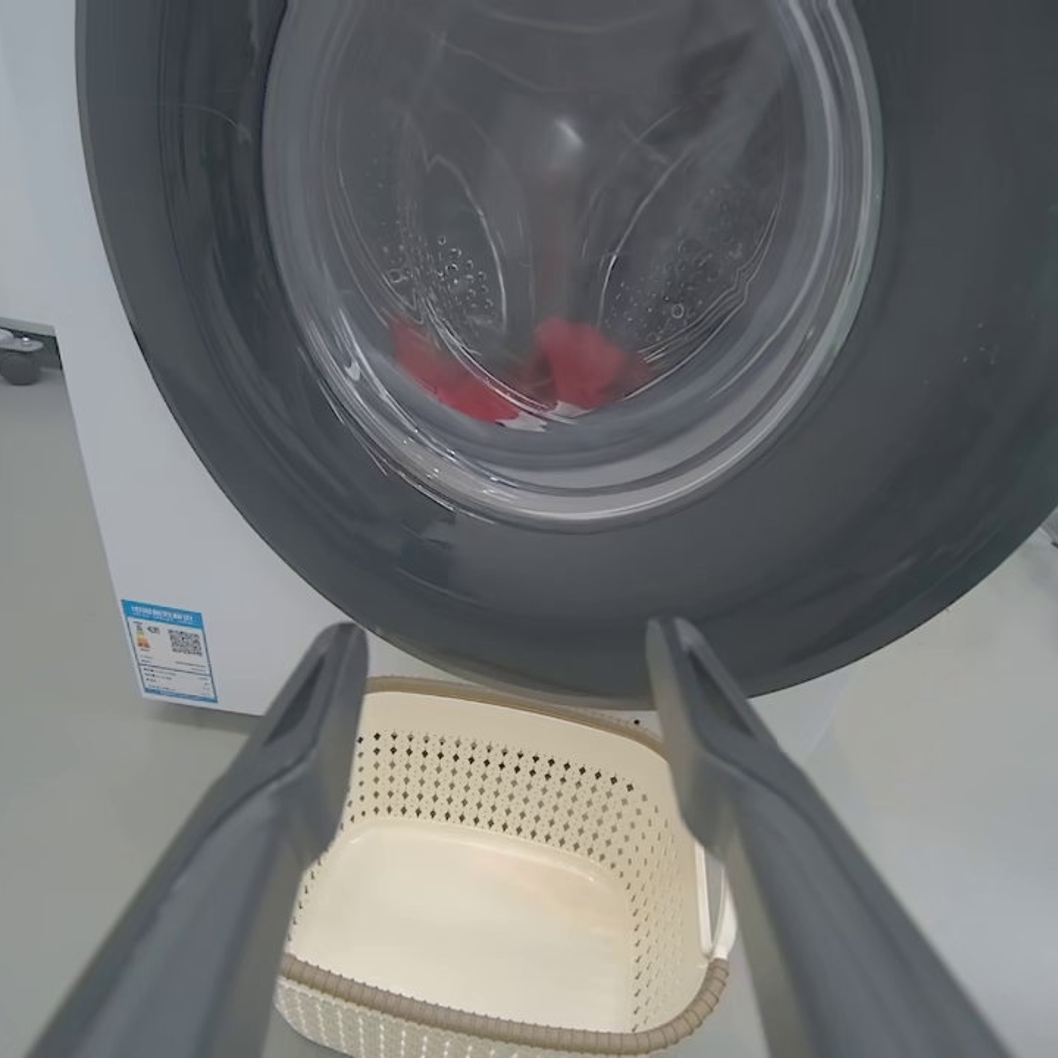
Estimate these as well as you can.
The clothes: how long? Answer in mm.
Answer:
73 mm
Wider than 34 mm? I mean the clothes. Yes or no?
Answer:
Yes
